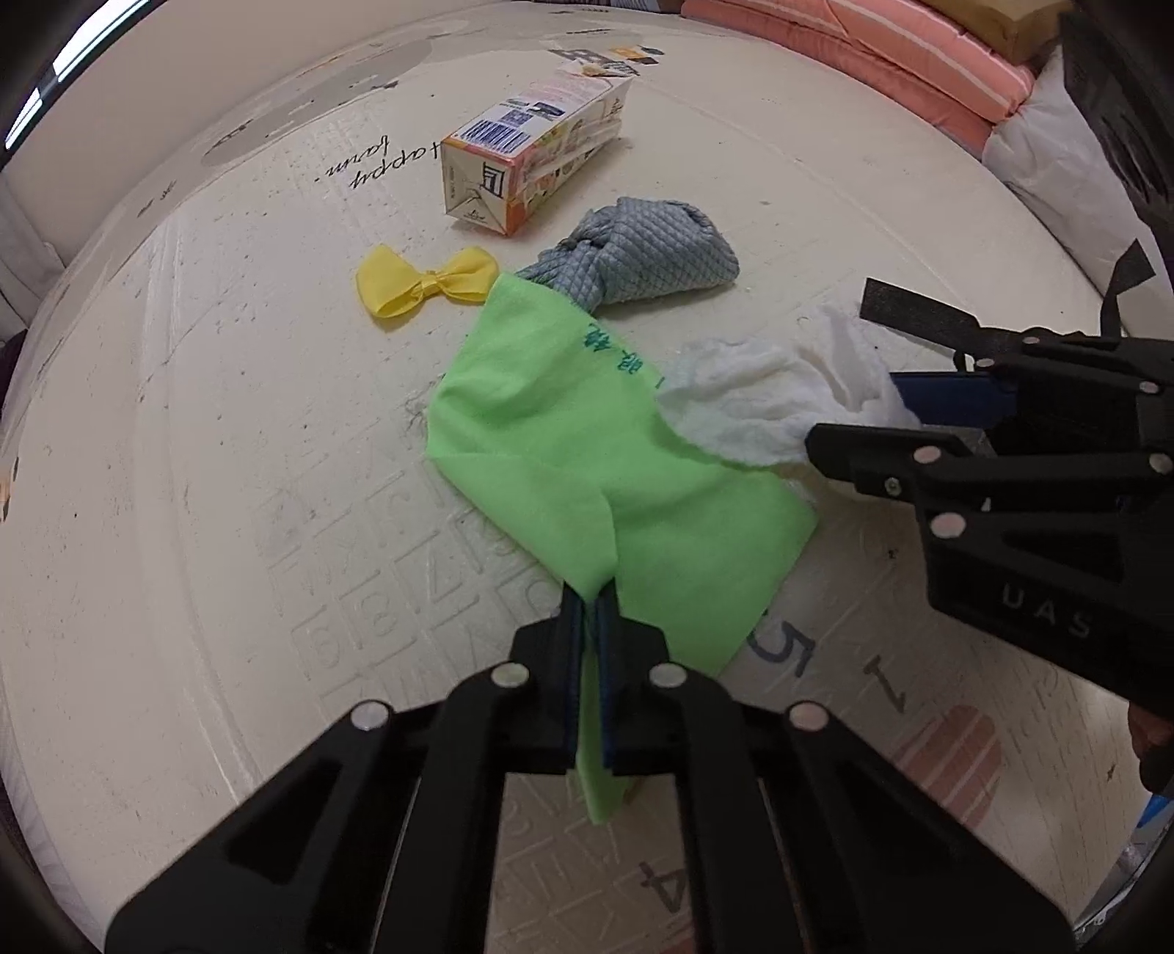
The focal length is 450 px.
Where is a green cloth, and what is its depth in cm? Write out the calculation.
Position in the image: (587, 439)
Edges: (538, 559), (659, 415)
Size in the image = √((659 - 538)² + (559 - 415)²) = 188 px
True size ≈ 5.8 cm
Depth = focal length × true size / size in the image = 450 × 5.8 / 188 = 13.9 cm
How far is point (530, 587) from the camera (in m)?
0.128
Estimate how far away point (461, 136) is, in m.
0.139
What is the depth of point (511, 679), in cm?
7.5
